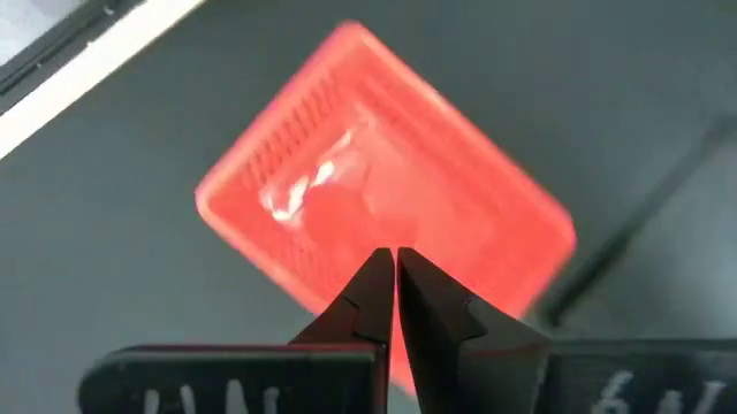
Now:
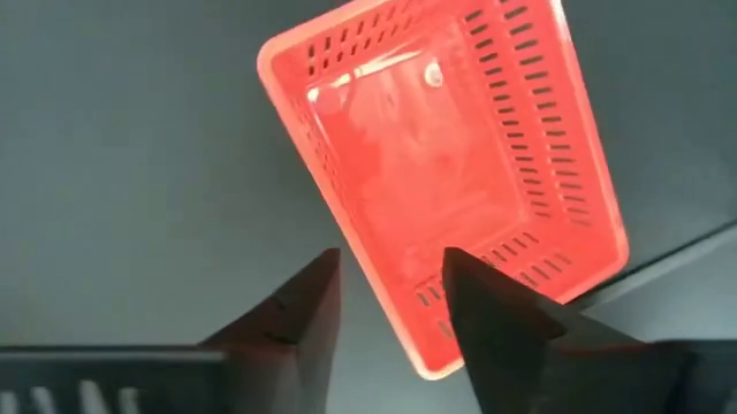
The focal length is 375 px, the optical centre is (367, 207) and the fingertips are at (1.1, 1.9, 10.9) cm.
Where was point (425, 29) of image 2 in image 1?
[339, 116]
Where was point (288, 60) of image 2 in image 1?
[226, 190]
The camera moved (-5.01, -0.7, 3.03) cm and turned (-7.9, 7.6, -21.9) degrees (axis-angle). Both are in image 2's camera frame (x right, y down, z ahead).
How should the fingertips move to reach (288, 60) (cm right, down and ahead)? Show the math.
Same point in image 1: (226, 190)
Lens distortion: small
With the camera's turn undone = (226, 190) rotated by (7.9, -7.6, 21.9) degrees = (191, 70)
Parallax in x = 191 - 288 = -97 px
Pixels from centre = 191 - 367 = -176 px
Depth = (focal length * move right - pixels from centre * move ahead) / parallax = (375 * (-5.01) - (-176) * 3.03) / (-97) = (-1878.75 - (-533.28)) / (-97) = -1345.47 / (-97) = 13.9 cm
Right of the camera = (x - centre x) * depth / focal length = (288 - 367) * 13.9 / 375 = -2.9 cm
Down from the camera = (y - centre y) * depth / focal length = (60 - 207) * 13.9 / 375 = -5.4 cm
Offset = (right, down, depth) - fingertips = (-2.9, -5.4, 13.9) - (1.1, 1.9, 10.9) = (-4.0, -7.3, 3.0) cm
Between the fingers? no
